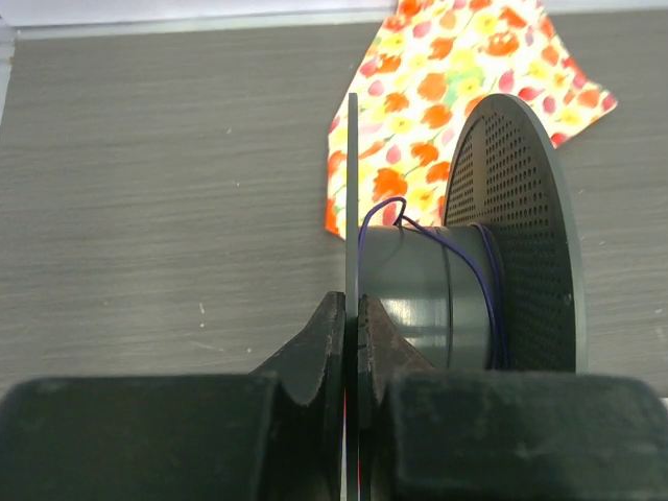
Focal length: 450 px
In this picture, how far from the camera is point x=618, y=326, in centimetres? about 45.7 cm
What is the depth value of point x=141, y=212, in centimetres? about 51.1 cm
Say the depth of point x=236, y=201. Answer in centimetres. about 51.3 cm
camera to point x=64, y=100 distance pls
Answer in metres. about 0.563 m
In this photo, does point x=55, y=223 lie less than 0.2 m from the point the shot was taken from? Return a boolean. false
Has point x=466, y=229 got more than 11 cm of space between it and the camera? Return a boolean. true
